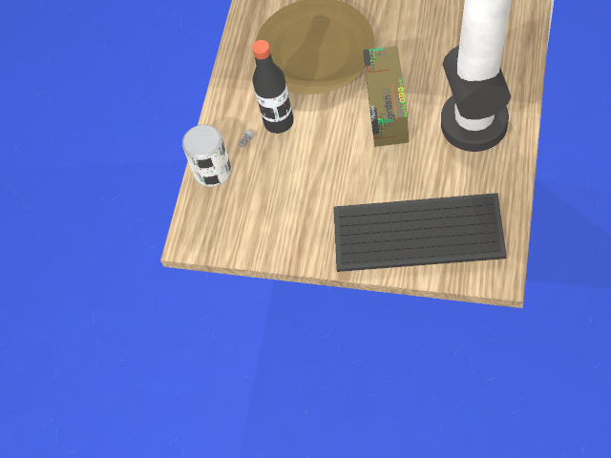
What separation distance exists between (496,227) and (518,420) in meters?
0.966

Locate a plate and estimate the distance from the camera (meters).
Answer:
(318, 44), 2.111 meters

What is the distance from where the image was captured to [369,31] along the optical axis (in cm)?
208.7

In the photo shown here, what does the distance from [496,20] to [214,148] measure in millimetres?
558

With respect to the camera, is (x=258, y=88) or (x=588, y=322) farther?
(x=588, y=322)

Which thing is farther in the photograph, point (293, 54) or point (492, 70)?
point (293, 54)

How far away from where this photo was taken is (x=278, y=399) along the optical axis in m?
2.757

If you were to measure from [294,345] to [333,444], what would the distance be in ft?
0.974

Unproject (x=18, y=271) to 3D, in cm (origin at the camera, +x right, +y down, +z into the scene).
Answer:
(-84.2, 12.5, 303.9)

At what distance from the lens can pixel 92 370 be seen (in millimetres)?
2860

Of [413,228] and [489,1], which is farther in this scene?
[413,228]

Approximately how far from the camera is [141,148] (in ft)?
10.496

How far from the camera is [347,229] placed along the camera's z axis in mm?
1883

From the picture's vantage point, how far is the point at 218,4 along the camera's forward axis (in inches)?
135.55

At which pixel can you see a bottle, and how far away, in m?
(271, 91), 1.902 m

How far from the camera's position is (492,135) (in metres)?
1.921

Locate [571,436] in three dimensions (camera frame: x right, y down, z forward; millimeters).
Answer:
(672, 525, 2618)

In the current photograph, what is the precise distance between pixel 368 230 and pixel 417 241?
0.093 meters

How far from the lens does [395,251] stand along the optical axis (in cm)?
185.0
